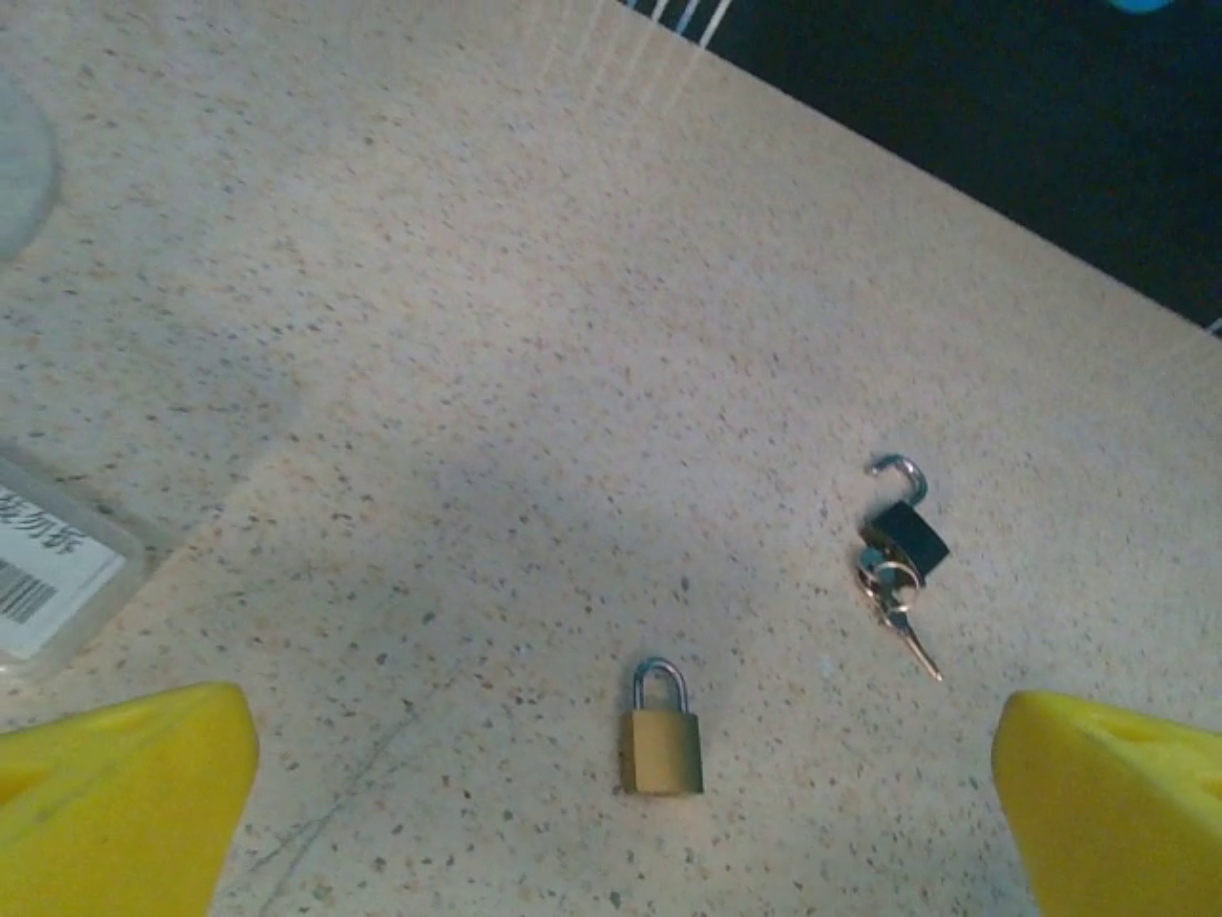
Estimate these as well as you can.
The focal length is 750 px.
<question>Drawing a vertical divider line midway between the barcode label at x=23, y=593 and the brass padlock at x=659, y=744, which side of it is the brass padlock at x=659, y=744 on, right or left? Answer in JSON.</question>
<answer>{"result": "right"}</answer>
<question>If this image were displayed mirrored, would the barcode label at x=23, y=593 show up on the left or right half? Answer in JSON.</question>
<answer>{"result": "right"}</answer>
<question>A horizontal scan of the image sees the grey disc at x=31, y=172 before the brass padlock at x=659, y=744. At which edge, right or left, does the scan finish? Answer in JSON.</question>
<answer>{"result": "right"}</answer>
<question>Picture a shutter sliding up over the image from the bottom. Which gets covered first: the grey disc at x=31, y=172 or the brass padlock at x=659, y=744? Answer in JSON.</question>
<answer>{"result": "the brass padlock"}</answer>
